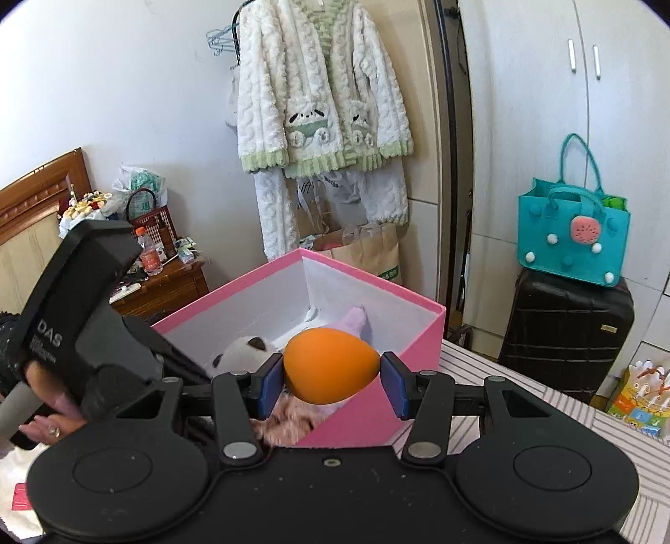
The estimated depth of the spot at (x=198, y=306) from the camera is 31.2 centimetres.
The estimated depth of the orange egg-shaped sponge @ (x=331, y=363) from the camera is 13.5 centimetres.
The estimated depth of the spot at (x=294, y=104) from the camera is 75.7 centimetres.
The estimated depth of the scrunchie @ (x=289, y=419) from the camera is 21.5 centimetres.
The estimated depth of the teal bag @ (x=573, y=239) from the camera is 55.2 centimetres.
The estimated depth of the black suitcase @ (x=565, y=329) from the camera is 63.0 centimetres.
